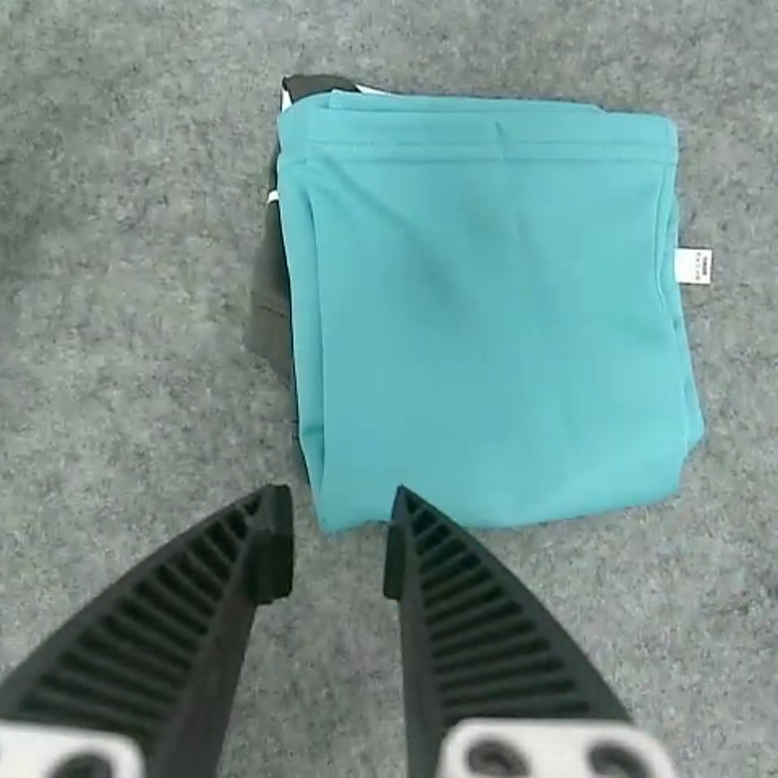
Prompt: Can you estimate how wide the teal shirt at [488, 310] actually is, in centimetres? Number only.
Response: 15.1

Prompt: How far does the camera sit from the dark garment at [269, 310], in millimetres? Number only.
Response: 295

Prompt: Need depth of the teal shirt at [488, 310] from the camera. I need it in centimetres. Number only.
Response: 27.9

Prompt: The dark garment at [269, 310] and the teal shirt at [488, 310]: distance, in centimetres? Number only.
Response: 8.7

